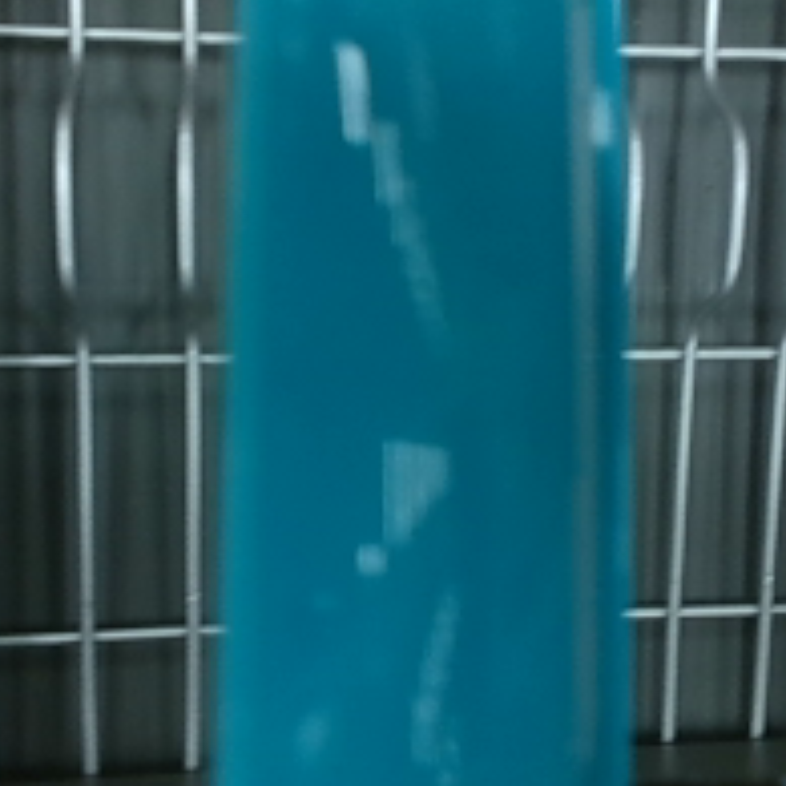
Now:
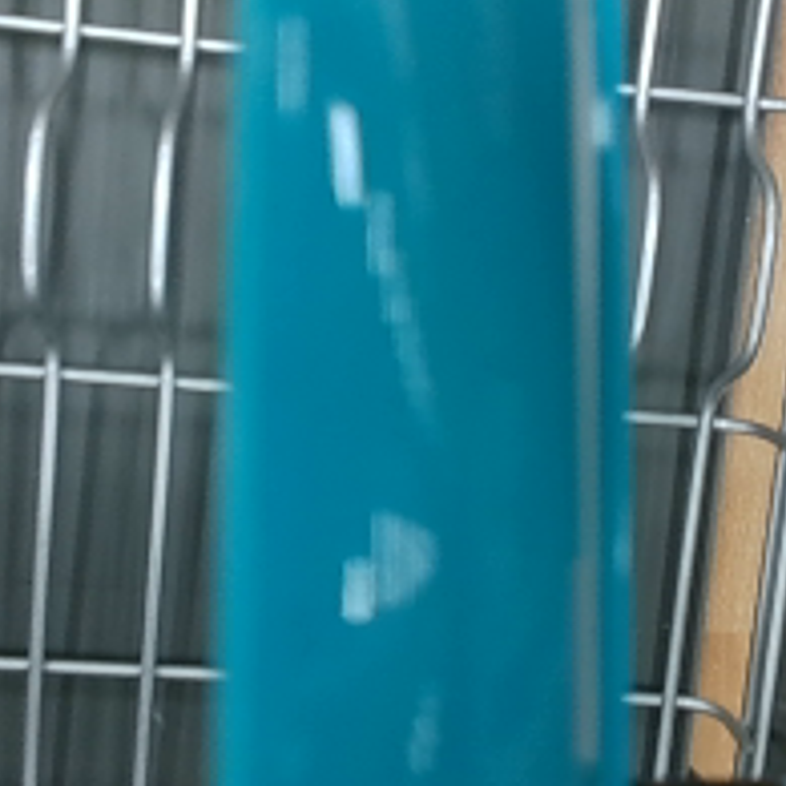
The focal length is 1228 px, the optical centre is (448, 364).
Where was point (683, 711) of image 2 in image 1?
out of view
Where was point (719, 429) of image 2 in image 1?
out of view
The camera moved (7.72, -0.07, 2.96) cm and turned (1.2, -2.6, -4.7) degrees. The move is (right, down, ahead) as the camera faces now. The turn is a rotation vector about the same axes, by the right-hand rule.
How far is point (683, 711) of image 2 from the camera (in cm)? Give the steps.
In image 1: out of view, so can't triangulate
Estimated depth ≈ 36.9 cm
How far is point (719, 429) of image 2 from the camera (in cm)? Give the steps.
In image 1: out of view, so can't triangulate
Estimated depth ≈ 35.5 cm
